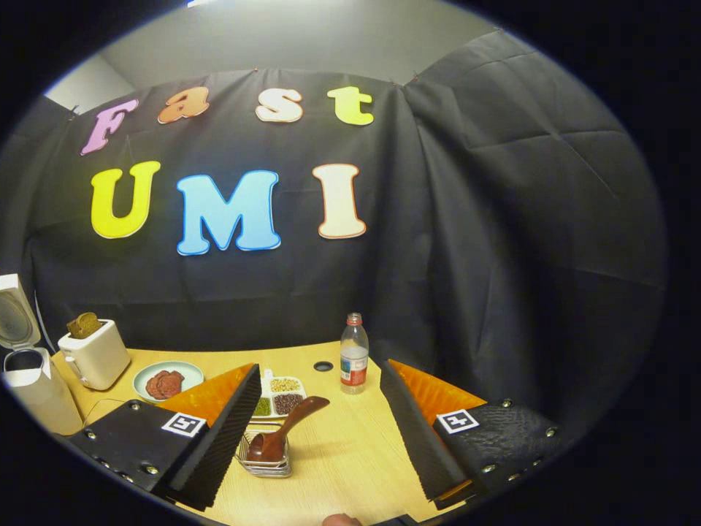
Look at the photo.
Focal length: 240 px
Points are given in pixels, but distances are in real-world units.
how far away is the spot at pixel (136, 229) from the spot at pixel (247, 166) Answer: Estimated: 18.6in.
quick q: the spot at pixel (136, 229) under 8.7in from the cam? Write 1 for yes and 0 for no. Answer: 0
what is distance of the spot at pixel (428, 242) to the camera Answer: 30.7in.
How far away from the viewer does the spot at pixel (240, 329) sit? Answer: Roughly 27.6in from the viewpoint.
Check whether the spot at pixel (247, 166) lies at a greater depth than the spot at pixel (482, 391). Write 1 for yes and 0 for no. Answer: 1
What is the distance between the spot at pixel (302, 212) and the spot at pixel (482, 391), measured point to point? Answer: It comes to 33.9in.
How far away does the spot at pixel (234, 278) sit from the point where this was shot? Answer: About 27.1in from the camera.
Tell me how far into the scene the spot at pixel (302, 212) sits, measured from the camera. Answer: Roughly 29.7in.
